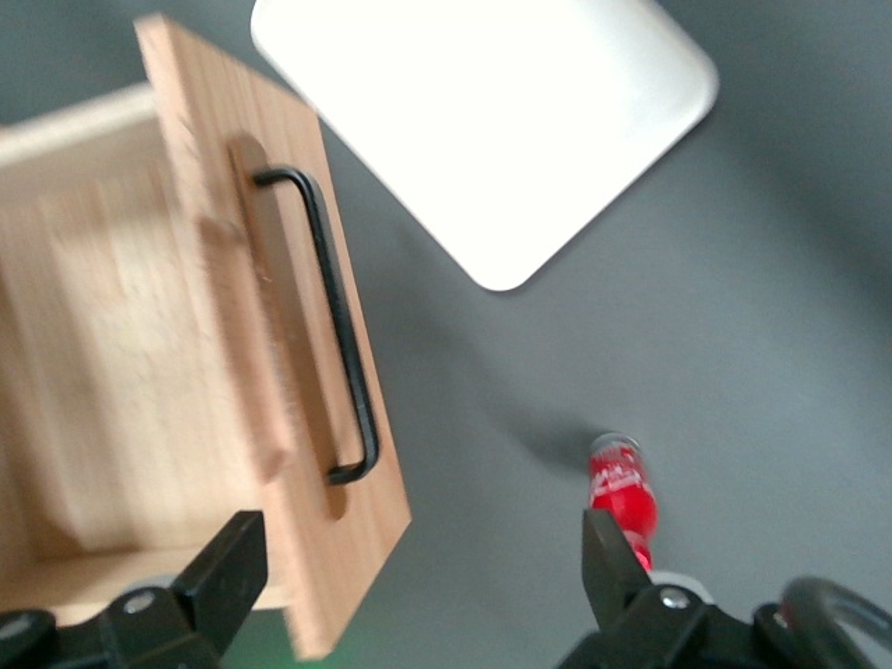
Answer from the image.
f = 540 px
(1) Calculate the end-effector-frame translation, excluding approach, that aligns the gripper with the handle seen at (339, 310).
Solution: Left: 48 millimeters; up: 51 millimeters
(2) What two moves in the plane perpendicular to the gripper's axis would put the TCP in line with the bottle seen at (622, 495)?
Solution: Right: 144 millimeters; down: 109 millimeters
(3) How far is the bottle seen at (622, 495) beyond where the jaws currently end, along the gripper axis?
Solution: 261 millimeters
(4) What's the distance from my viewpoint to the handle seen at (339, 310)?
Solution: 270 millimeters
